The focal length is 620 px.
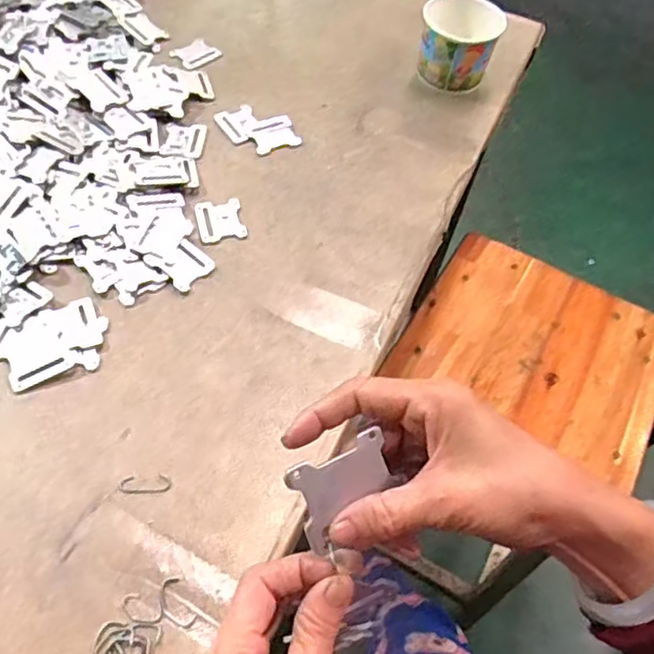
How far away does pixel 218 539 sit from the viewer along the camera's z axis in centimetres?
43.3

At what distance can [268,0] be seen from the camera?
0.81 m

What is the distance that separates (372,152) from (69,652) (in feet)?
1.75

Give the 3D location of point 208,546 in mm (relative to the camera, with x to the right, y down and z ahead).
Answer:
(-83, 153, 428)

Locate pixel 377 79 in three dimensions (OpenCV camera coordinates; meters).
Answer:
(0.060, -0.296, 0.741)

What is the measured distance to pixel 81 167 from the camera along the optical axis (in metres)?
0.60

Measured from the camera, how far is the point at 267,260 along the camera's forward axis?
573mm

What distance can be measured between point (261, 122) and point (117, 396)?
0.35 metres

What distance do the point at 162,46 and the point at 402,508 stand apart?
2.200 feet

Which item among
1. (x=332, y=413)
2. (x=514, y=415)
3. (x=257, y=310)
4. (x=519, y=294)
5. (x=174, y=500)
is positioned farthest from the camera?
(x=519, y=294)

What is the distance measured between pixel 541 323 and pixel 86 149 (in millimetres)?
549

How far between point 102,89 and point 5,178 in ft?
0.50

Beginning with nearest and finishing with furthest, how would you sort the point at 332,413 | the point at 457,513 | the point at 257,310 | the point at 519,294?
the point at 457,513
the point at 332,413
the point at 257,310
the point at 519,294

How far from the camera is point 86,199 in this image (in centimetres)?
57.0

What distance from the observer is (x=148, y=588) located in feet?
1.35

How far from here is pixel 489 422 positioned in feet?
0.90

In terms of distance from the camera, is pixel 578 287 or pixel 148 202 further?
pixel 578 287

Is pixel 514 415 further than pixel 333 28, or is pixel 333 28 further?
pixel 333 28

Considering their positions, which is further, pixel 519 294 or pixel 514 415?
pixel 519 294

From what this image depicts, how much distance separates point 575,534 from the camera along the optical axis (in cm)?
26.8

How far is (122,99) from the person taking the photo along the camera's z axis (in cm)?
65.2

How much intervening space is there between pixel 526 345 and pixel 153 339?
439mm

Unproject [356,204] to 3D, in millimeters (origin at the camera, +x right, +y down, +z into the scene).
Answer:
(30, -123, 621)
